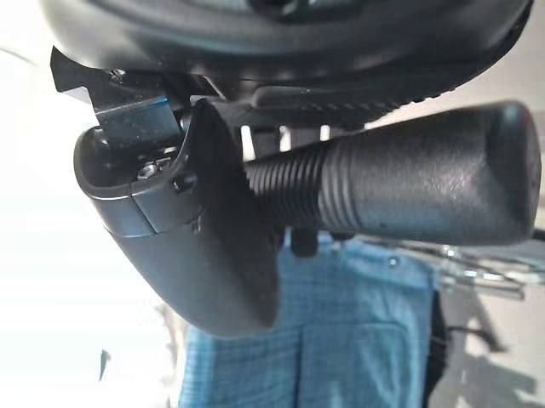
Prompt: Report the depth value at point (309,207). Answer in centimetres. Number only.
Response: 9.7

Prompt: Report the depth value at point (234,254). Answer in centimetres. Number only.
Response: 8.2

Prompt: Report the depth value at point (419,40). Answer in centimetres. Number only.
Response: 5.7

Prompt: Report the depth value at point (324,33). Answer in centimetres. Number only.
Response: 5.4

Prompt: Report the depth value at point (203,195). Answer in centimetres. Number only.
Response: 6.5

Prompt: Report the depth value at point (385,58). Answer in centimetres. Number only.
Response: 6.1

